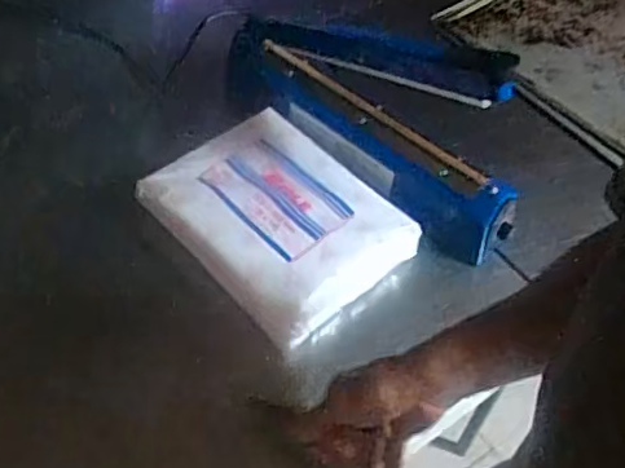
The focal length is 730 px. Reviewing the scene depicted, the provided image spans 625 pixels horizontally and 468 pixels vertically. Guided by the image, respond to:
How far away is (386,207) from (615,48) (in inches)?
20.55

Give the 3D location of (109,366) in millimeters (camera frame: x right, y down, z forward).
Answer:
(-251, 164, 897)

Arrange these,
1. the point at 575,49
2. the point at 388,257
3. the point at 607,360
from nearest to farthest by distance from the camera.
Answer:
the point at 607,360, the point at 388,257, the point at 575,49

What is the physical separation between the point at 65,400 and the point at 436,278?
46.5 centimetres

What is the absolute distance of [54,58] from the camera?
0.957 metres

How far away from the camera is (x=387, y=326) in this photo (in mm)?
823

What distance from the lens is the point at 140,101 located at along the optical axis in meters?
1.058

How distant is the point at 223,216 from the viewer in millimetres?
765

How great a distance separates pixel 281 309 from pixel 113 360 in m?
0.293

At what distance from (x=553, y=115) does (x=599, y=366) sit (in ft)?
1.721

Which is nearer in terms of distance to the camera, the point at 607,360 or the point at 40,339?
the point at 607,360

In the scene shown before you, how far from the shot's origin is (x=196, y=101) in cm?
108.6

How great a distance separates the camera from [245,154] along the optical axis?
813 mm

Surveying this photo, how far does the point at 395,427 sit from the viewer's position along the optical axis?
23.14 inches

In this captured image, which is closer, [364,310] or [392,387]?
[392,387]

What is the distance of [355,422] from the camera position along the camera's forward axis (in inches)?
23.17

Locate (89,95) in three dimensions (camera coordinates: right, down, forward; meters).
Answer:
(-0.315, -0.197, 1.026)

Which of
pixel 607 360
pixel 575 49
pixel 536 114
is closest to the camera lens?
pixel 607 360

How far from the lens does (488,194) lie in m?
0.785

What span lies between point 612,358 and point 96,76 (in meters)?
0.763

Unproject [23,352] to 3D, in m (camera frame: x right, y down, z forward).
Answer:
(-0.338, 0.139, 0.845)

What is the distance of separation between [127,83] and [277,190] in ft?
1.236

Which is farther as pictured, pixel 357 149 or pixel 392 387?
pixel 357 149
